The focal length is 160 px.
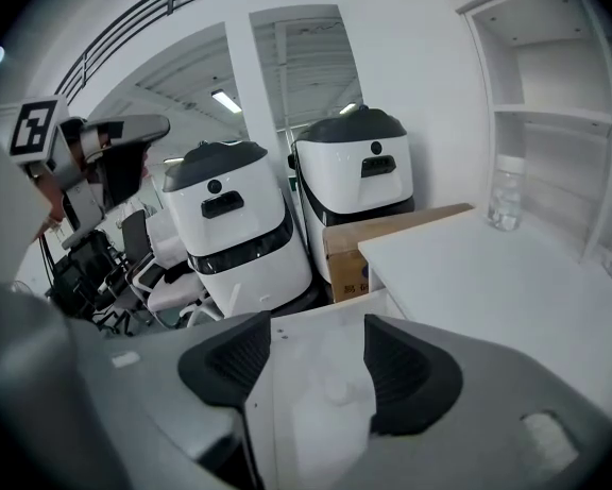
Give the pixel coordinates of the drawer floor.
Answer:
(293, 426)

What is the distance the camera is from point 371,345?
0.078 m

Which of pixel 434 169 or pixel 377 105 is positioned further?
pixel 377 105

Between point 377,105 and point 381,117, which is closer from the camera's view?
point 381,117

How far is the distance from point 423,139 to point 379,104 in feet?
1.573

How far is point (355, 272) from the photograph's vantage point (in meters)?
0.458

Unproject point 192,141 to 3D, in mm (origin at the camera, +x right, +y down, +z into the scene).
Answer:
(-3356, -2961, 3655)

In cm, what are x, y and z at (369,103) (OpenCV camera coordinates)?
(46.7, -106.8, 90.9)

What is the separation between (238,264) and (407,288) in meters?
0.660

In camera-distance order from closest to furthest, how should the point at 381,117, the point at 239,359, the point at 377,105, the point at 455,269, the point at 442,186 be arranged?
the point at 239,359
the point at 455,269
the point at 381,117
the point at 442,186
the point at 377,105

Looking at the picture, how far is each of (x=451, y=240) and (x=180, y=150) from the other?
604.4cm

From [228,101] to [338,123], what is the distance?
2.793 meters

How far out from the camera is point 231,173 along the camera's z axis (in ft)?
1.772

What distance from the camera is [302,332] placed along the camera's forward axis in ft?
1.148

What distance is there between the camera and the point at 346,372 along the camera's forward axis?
0.890 ft

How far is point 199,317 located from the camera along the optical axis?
1.139 meters

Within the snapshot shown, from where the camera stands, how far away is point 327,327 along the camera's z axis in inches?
13.89

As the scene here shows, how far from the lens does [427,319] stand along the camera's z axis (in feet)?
0.486
